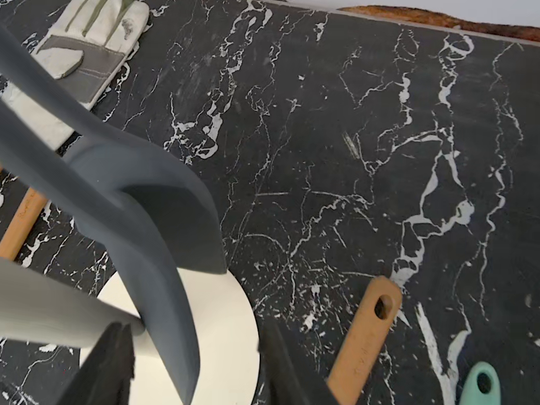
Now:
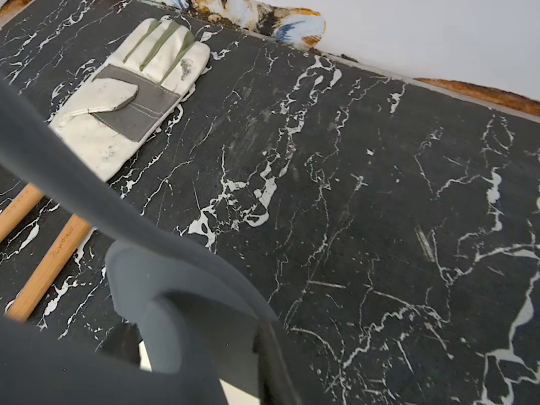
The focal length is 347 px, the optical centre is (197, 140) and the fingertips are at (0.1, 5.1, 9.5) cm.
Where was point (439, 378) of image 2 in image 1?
[367, 248]
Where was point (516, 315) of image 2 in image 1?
[425, 187]
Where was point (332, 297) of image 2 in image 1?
[277, 203]
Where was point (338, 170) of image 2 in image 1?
[275, 97]
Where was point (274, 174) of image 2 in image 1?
[219, 110]
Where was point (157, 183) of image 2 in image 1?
[113, 137]
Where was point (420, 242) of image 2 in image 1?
[347, 145]
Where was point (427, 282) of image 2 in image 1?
[354, 175]
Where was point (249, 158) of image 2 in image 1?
[196, 100]
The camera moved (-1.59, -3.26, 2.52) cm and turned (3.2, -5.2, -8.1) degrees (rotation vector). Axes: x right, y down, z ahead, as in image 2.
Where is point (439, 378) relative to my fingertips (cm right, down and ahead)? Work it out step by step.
Match in image 1: (367, 248)
Lens distortion: small, but non-square pixels can throw off triangulation
Estimated depth: about 22.6 cm
Right of the camera: about 15.8 cm
Down from the camera: about 14.5 cm
From the fingertips = (right, down, depth) - fingertips = (15.8, 14.5, 22.6) - (0.1, 5.1, 9.5) = (15.7, 9.4, 13.1) cm
Would the fingertips close on that exact spot? no
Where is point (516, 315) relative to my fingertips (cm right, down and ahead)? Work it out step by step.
Match in image 1: (425, 187)
Lens distortion: small, but non-square pixels can throw off triangulation
Estimated depth: about 23.7 cm
Right of the camera: about 21.9 cm
Down from the camera: about 11.1 cm
From the fingertips = (right, down, depth) - fingertips = (21.9, 11.1, 23.7) - (0.1, 5.1, 9.5) = (21.8, 6.0, 14.2) cm
Would the fingertips close on that exact spot? no
